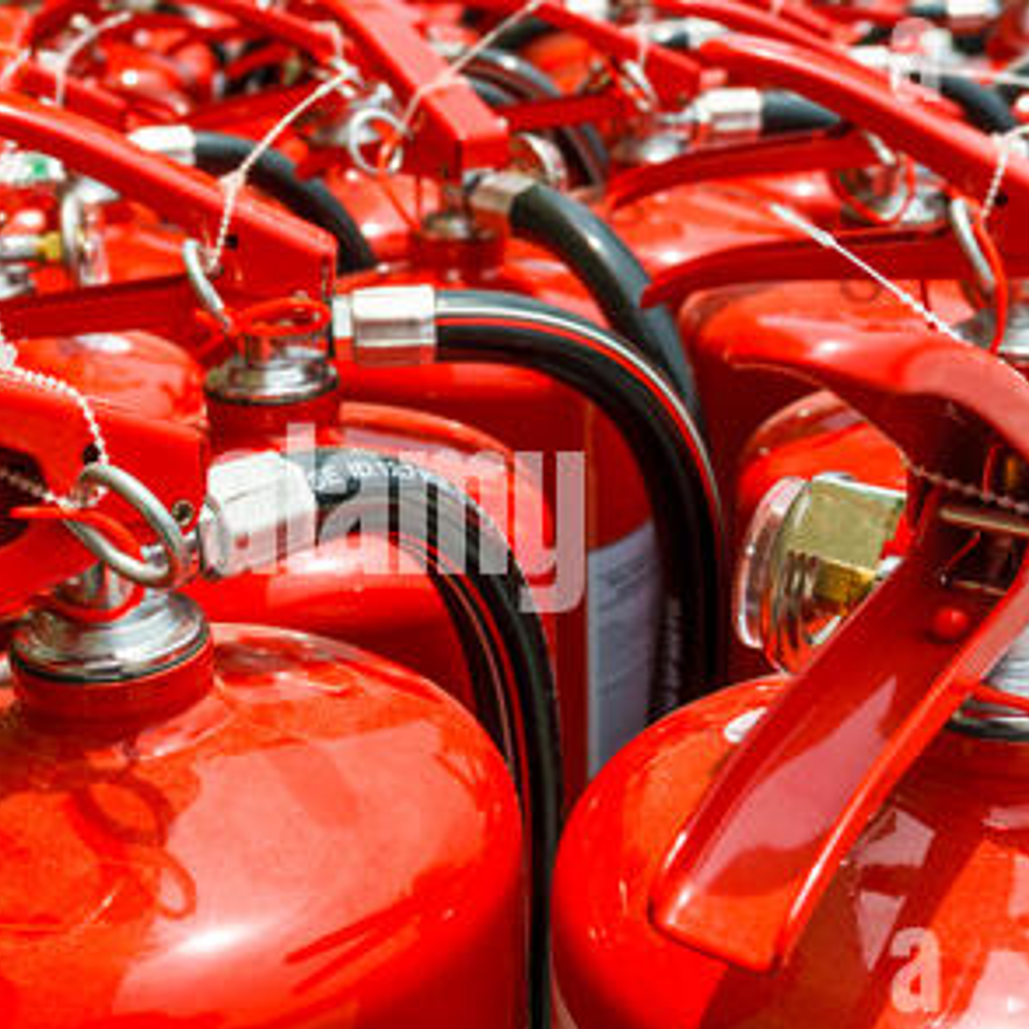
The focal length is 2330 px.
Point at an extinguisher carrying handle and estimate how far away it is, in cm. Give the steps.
Position in the image: (880, 649)
Opposite edges: (740, 964), (985, 355)
Apparent size = √((985 − 740)² + (964 − 355)²) = 656 px
Real size ≈ 10.9 cm
Distance from the camera = focal length × real size ÷ apparent size = 2330 × 10.9 ÷ 656 = 38.7 cm
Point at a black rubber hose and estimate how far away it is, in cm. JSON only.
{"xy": [484, 645], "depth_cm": 52.6}
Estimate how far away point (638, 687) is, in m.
0.665
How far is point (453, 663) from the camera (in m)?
0.547
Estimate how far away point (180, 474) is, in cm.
44.5
